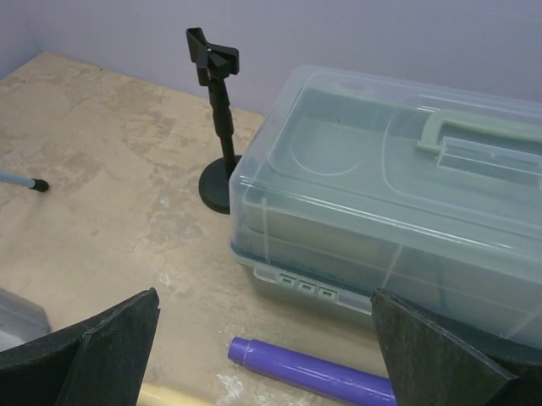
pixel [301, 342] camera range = 424 mm.
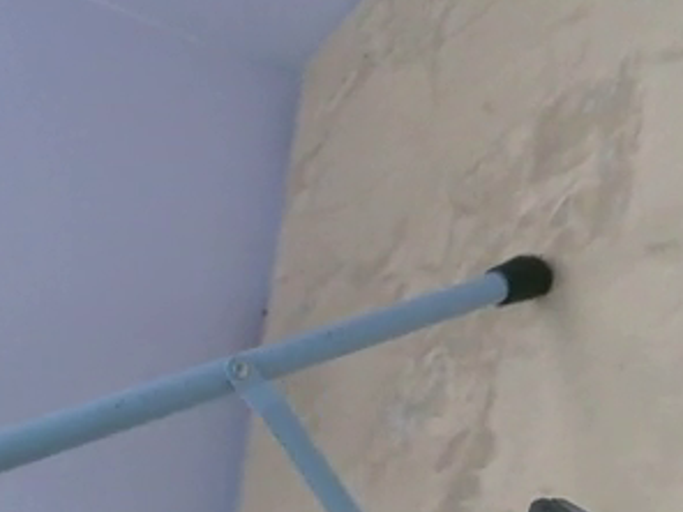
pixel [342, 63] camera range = 757 mm.
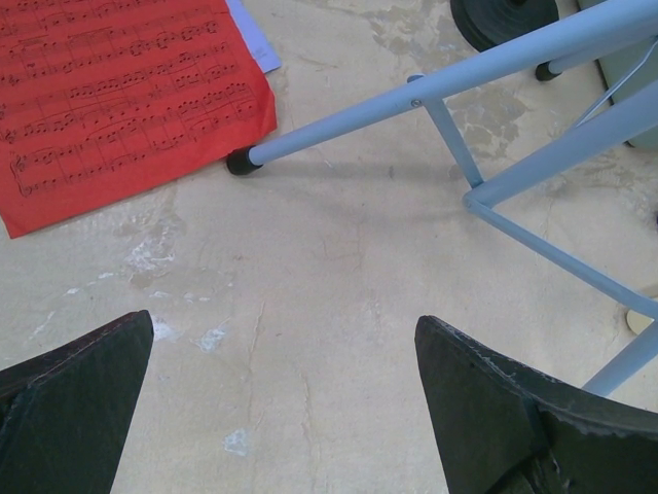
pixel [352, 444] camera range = 312 mm.
